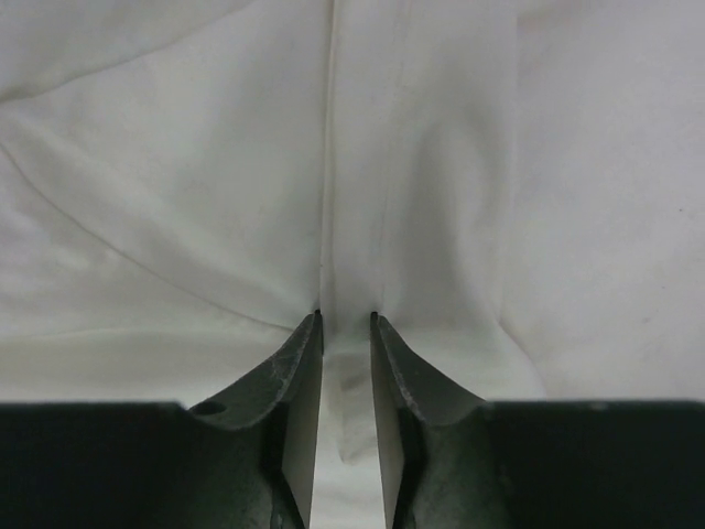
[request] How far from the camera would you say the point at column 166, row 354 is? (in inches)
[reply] Estimated at 6 inches.
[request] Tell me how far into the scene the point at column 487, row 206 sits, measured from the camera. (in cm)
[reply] Maybe 14 centimeters.
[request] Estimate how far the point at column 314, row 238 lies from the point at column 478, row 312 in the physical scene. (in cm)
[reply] Roughly 6 centimeters.
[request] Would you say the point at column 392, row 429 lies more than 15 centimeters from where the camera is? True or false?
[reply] false
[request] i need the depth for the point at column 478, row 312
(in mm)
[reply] 154 millimeters from the camera.
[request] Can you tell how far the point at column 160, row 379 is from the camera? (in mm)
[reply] The camera is 154 millimeters from the point at column 160, row 379.
